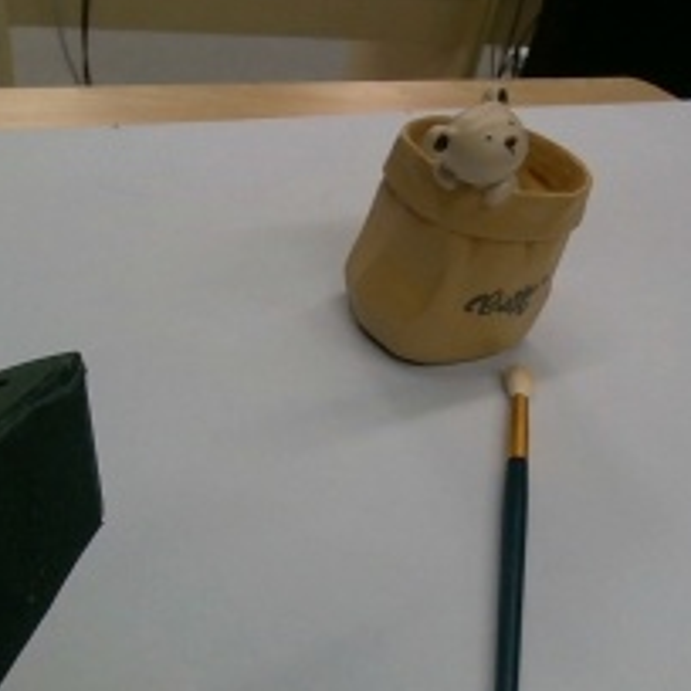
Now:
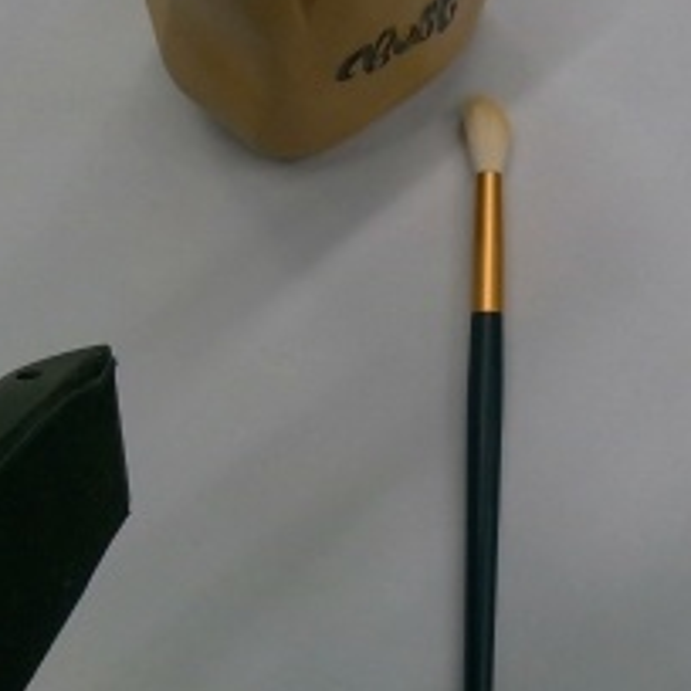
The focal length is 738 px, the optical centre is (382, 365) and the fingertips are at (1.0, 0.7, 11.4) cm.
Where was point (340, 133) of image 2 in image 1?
[445, 355]
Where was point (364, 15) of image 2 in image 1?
[493, 275]
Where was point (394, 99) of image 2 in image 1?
[475, 354]
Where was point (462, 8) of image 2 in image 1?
[530, 308]
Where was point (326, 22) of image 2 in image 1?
[476, 268]
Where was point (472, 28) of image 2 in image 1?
[525, 333]
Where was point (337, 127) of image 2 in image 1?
[448, 342]
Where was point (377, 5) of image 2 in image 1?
[501, 273]
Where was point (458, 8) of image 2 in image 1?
[529, 307]
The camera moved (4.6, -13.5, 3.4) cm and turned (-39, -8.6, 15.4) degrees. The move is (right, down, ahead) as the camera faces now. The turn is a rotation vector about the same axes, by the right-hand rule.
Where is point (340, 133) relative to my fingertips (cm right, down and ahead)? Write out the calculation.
Same point in image 1: (445, 355)
Lens distortion: small
With the camera's turn undone = (445, 355) rotated by (39, 8.6, -15.4) degrees = (508, -298)
Disparity in y = -298 - 133 = -431 px
Pixels from centre = -298 - 365 = -663 px
Depth = (focal length * move down - pixels from centre * move ahead) / disparity = (738 * (-13.5) - (-663) * 3.4) / (-431) = (-9963 - (-2254.2)) / (-431) = -7708.8 / (-431) = 17.9 cm
Right of the camera = (x - centre x) * depth / focal length = (340 - 382) * 17.9 / 738 = -1.0 cm
Down from the camera = (y - centre y) * depth / focal length = (133 - 365) * 17.9 / 738 = -5.6 cm
Offset = (right, down, depth) - fingertips = (-1.0, -5.6, 17.9) - (1.0, 0.7, 11.4) = (-2.0, -6.3, 6.5) cm
Between the fingers? no
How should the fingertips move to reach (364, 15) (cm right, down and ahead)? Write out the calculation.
Same point in image 1: (493, 275)
Lens distortion: small
With the camera's turn undone = (493, 275) rotated by (39, 8.6, -15.4) degrees = (557, -482)
Disparity in y = -482 - 15 = -497 px
Pixels from centre = -482 - 365 = -847 px
Depth = (focal length * move down - pixels from centre * move ahead) / disparity = (738 * (-13.5) - (-847) * 3.4) / (-497) = (-9963 - (-2879.8)) / (-497) = -7083.2 / (-497) = 14.3 cm
Right of the camera = (x - centre x) * depth / focal length = (364 - 382) * 14.3 / 738 = -0.3 cm
Down from the camera = (y - centre y) * depth / focal length = (15 - 365) * 14.3 / 738 = -6.8 cm
Offset = (right, down, depth) - fingertips = (-0.3, -6.8, 14.3) - (1.0, 0.7, 11.4) = (-1.3, -7.5, 2.9) cm
Between the fingers? no
